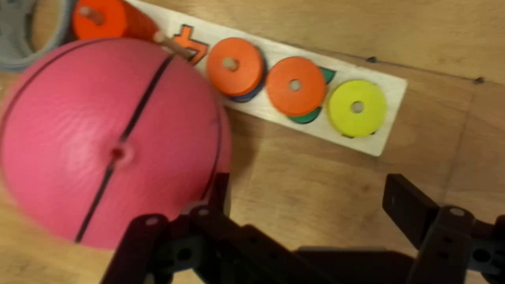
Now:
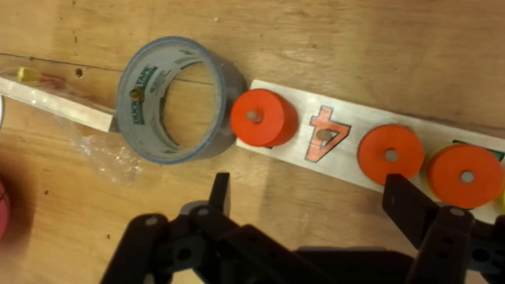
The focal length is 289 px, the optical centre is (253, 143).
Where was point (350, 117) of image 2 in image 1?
[208, 36]
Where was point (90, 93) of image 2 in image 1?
out of view
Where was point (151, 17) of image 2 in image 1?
out of view
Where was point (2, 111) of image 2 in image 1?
out of view
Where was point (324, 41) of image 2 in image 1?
out of view
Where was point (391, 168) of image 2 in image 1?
[232, 78]
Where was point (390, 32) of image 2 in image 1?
out of view
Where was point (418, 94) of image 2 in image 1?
[273, 19]
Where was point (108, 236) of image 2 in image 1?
out of view
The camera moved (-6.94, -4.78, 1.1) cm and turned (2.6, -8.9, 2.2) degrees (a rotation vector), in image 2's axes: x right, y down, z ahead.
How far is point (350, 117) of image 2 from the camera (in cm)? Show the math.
Same point in image 1: (208, 36)
Lens distortion: small
Without the rotation = (208, 36) rotated by (-2.6, 8.9, -2.2) degrees = (250, 53)
Shift in x = 250 - 350 = -100 px
Pixels from centre = 250 - 253 = -3 px
Depth = (focal length * move right - pixels from centre * move ahead) / shift = (289 * (-6.94) - (-3) * 1.1) / (-100) = (-2005.66 - (-3.3)) / (-100) = -2002.36 / (-100) = 20.0 cm
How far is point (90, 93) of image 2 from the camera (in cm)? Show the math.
Same point in image 1: out of view, so can't triangulate
Depth by eye: about 28.7 cm
